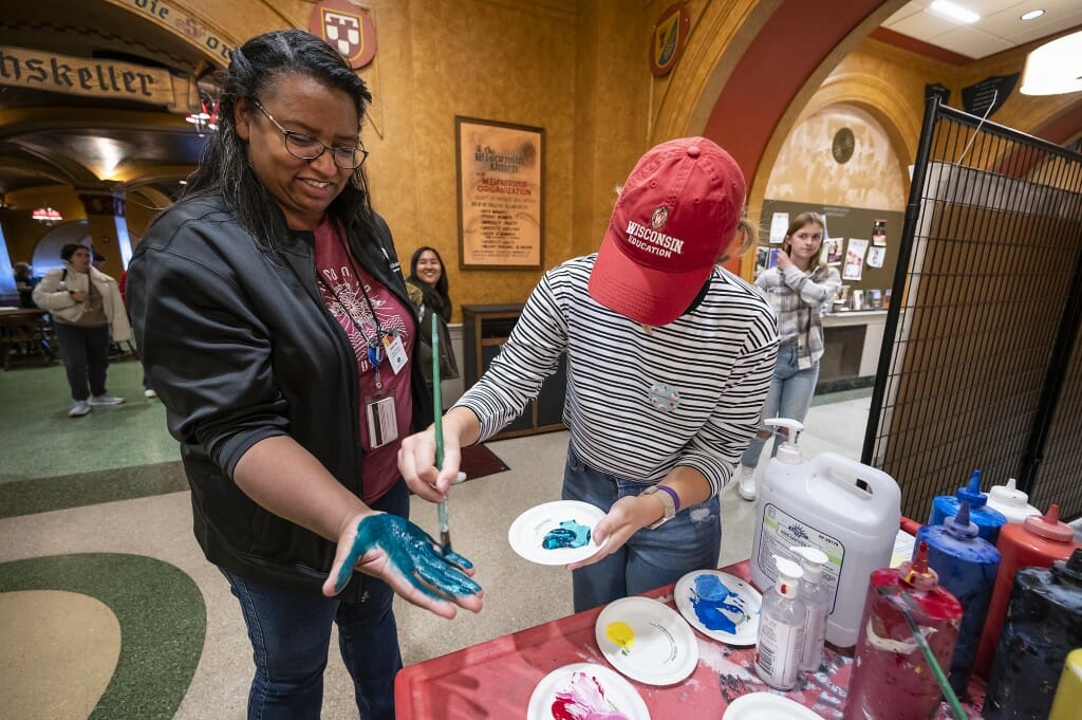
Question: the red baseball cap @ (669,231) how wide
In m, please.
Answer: about 0.146 m

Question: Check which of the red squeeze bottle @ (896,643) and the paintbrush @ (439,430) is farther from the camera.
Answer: the paintbrush

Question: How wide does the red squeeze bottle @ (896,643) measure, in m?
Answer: about 0.093 m

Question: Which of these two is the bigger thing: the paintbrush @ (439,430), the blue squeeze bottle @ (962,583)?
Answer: the paintbrush

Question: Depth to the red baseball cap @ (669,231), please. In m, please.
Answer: about 0.680 m

